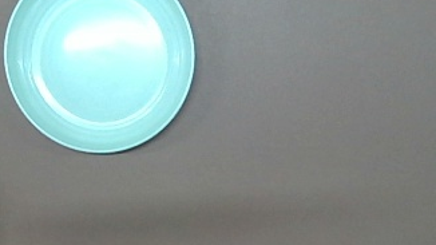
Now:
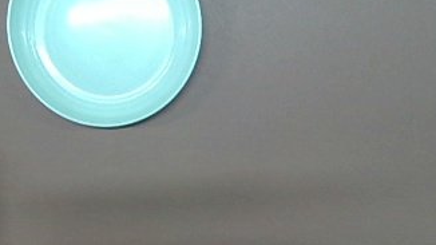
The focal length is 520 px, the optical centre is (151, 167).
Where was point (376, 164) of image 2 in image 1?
[368, 188]
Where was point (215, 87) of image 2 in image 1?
[209, 114]
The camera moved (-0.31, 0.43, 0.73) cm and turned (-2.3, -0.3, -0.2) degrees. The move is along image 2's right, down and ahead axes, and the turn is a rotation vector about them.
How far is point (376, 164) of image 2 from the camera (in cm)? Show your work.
In image 1: (368, 188)
Lens distortion: small
With the camera's turn undone = (368, 188) rotated by (2.3, 0.3, 0.2) degrees = (371, 168)
Parallax in x = 371 − 376 = -5 px, too small to triangulate
Depth by eye ≈ 55.2 cm
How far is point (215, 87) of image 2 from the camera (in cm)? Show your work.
In image 1: (209, 114)
Lens distortion: small
With the camera's turn undone = (209, 114) rotated by (2.3, 0.3, 0.2) degrees = (212, 93)
Parallax in y = 93 − 87 = 6 px, too small to triangulate
Depth by eye ≈ 54.9 cm
